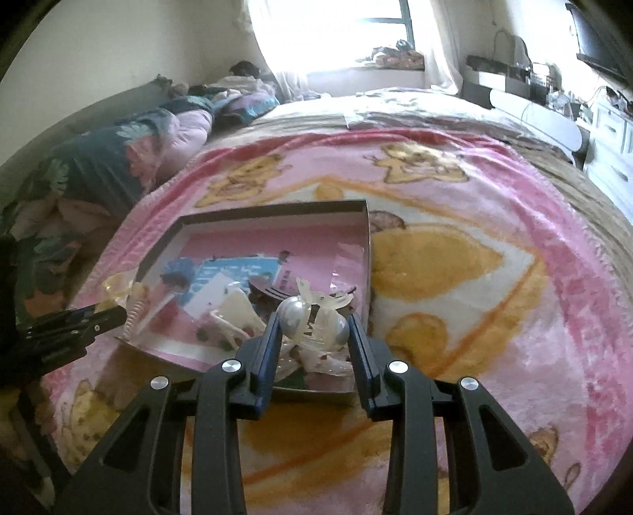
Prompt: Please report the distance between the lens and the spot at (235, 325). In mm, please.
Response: Roughly 152 millimetres.

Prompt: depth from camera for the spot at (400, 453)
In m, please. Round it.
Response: Roughly 0.04 metres.

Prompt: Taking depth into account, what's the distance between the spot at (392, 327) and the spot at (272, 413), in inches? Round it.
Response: Roughly 5 inches.

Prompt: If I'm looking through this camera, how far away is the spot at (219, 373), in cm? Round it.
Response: Roughly 7 centimetres.

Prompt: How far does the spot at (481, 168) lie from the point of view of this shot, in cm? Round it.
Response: Roughly 38 centimetres.

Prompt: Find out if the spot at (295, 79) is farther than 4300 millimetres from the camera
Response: No.

